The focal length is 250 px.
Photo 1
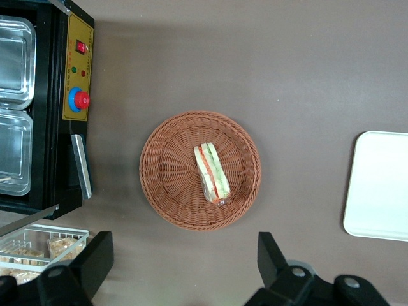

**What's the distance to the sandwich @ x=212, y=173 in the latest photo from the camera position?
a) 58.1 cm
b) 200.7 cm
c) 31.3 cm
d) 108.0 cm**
a

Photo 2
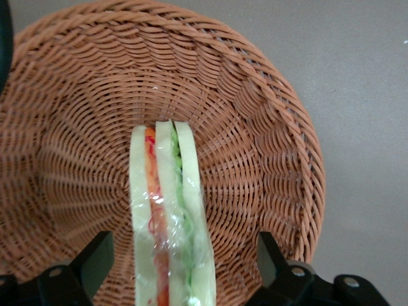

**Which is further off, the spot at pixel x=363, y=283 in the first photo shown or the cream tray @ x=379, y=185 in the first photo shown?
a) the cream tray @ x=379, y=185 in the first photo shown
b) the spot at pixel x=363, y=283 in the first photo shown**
a

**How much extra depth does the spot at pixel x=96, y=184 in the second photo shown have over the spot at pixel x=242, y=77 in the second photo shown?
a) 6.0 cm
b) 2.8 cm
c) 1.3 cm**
a

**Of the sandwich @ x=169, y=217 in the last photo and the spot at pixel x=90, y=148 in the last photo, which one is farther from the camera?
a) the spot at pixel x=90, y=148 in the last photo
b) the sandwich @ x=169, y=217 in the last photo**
a

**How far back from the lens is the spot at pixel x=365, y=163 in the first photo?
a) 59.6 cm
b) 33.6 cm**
a

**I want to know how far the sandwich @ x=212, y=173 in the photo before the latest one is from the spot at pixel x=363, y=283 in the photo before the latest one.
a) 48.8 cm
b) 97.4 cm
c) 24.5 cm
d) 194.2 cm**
a

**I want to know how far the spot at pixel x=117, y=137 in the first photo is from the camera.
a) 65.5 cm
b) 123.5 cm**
a

